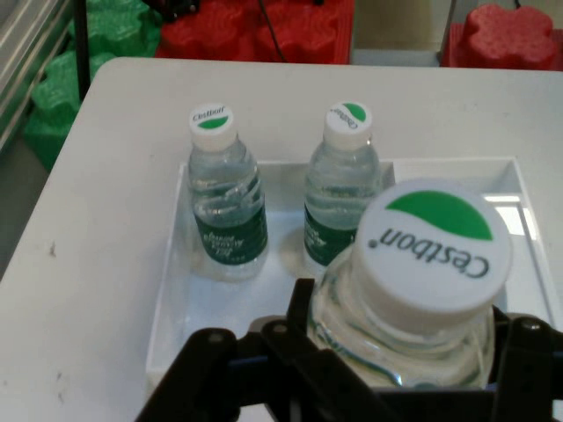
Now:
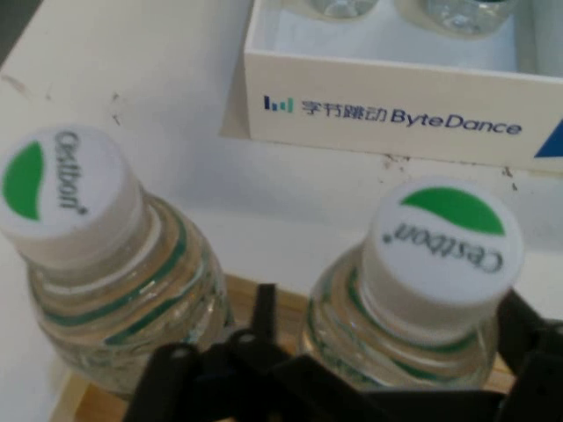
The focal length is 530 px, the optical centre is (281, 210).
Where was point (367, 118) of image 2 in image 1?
hidden
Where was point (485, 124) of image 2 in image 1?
hidden
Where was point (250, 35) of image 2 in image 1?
[149, 357]
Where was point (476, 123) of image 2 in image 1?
hidden
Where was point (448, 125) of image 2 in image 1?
hidden
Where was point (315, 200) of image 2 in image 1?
out of view
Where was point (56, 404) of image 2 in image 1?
out of view
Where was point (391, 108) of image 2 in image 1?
hidden
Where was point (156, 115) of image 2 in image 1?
[91, 391]
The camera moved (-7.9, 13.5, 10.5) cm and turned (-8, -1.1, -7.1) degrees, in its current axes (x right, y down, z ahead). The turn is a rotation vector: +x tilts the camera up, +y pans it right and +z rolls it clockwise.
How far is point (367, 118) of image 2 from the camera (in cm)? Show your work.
Match in image 1: hidden, so can't triangulate
Estimated depth ≈ 32.3 cm
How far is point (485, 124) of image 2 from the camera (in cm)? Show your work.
Match in image 1: hidden, so can't triangulate
Estimated depth ≈ 31.3 cm
